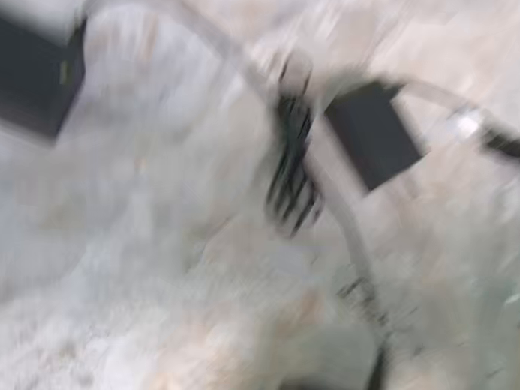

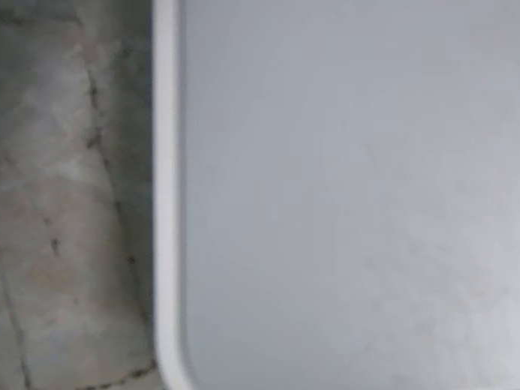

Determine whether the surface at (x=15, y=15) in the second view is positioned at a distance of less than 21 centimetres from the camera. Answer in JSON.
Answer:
{"value": true}
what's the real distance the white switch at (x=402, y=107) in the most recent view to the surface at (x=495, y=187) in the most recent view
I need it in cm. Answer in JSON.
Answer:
{"value_cm": 1.8}
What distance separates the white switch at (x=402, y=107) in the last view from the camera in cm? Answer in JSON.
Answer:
{"value_cm": 7.4}
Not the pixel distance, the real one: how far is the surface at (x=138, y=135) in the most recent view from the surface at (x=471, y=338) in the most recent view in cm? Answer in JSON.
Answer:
{"value_cm": 6.1}
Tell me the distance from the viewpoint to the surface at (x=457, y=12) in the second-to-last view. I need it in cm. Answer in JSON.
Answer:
{"value_cm": 34.6}
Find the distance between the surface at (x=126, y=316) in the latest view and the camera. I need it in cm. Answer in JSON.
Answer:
{"value_cm": 9.1}
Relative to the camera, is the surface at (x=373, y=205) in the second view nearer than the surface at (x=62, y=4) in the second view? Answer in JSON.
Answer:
{"value": true}
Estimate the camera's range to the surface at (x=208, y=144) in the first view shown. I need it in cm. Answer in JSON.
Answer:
{"value_cm": 27.5}
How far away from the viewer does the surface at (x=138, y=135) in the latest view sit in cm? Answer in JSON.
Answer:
{"value_cm": 9.3}
